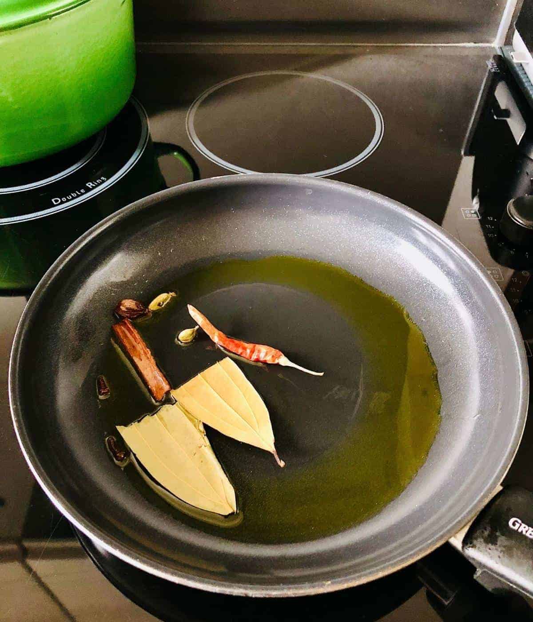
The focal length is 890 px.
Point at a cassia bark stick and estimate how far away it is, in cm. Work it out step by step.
Location: (141, 359)
Edge pixels: (119, 321), (163, 396)
Span in the image = √((163 − 119)² + (396 − 321)²) = 87 px
True span ≈ 5.1 cm
Distance from the camera = focal length × true span / span in the image = 890 × 5.1 / 87 = 52.2 cm
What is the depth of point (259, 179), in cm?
58.8
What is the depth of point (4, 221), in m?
0.594
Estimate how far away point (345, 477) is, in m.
0.483
